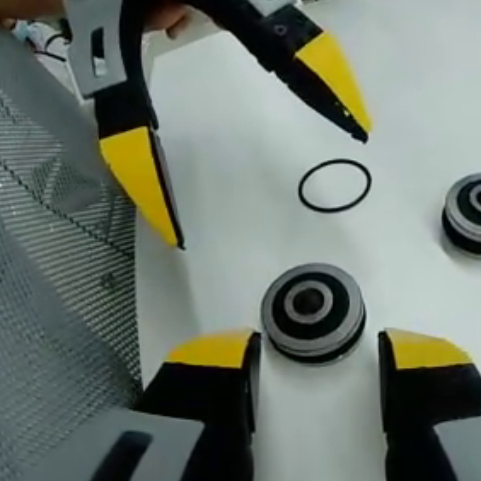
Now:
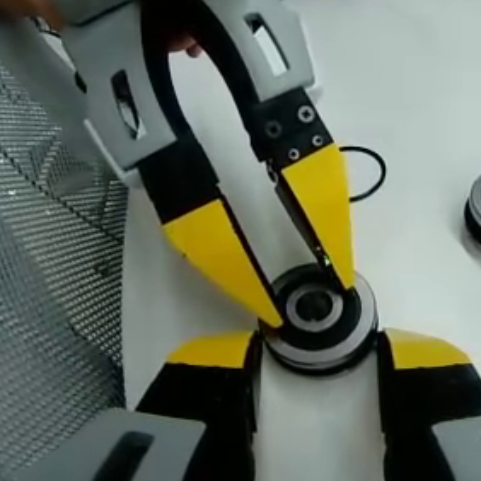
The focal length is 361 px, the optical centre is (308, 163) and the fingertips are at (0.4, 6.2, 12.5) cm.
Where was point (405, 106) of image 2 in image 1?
[387, 116]
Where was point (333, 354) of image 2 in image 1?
[325, 341]
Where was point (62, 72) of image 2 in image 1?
[61, 95]
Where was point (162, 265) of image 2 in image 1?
[168, 273]
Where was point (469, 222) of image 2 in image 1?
[446, 226]
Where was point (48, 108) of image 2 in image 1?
[49, 127]
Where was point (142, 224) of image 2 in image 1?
[143, 230]
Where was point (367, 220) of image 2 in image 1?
[354, 227]
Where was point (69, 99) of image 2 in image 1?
[69, 119]
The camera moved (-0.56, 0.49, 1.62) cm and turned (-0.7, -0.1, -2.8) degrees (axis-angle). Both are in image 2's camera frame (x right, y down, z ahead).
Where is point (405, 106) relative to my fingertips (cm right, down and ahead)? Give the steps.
In image 1: (387, 116)
Lens distortion: too large to triangulate
Depth ~ 23.6 cm
Right of the camera ~ 6.5 cm
Down from the camera ~ -3.8 cm
From the fingertips = (right, down, depth) - fingertips = (6.5, -3.8, 23.6) - (0.4, 6.2, 12.5) = (6.1, -10.0, 11.1) cm
Is that point where the fingertips would close? no
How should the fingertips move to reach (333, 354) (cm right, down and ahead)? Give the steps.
In image 1: (325, 341)
Lens distortion: too large to triangulate
Depth ~ 10.4 cm
Right of the camera ~ 0.8 cm
Down from the camera ~ 6.1 cm
From the fingertips = (right, down, depth) - fingertips = (0.8, 6.1, 10.4) - (0.4, 6.2, 12.5) = (0.4, -0.1, -2.1) cm
Is that point where the fingertips would close? yes
